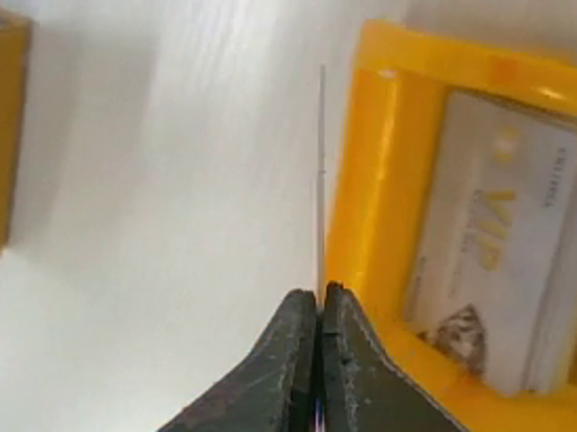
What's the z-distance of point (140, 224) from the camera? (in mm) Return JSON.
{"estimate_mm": 344}
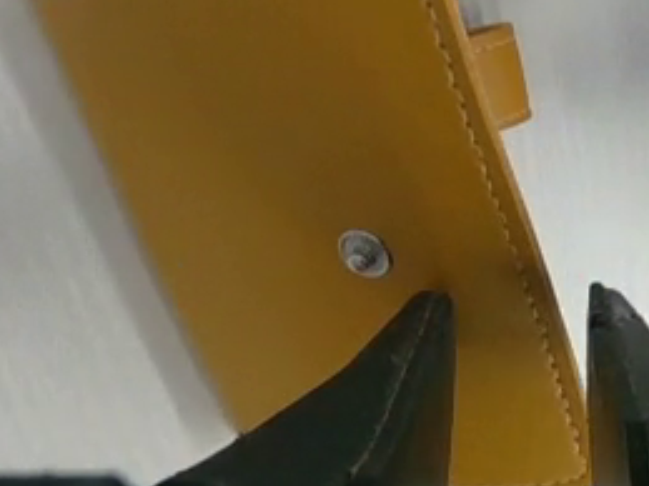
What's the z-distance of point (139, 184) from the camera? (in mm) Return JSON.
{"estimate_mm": 174}
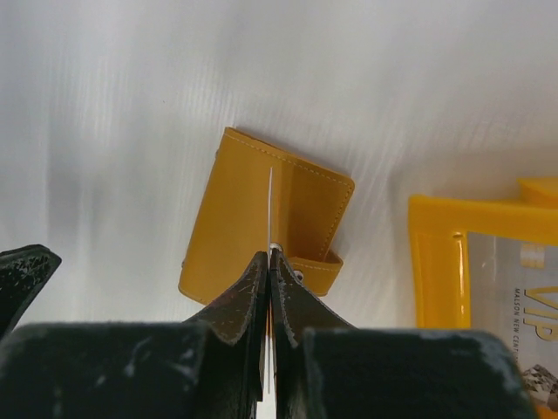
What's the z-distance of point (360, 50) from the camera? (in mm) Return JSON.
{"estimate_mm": 166}
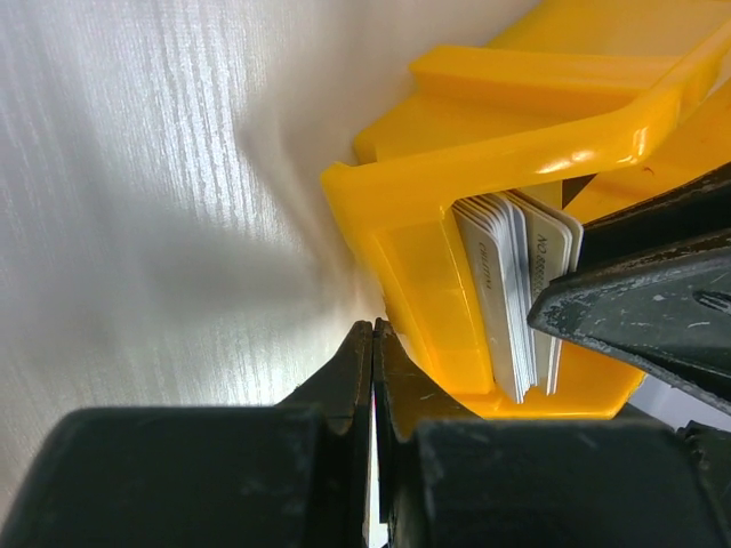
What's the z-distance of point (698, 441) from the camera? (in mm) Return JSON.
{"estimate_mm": 351}
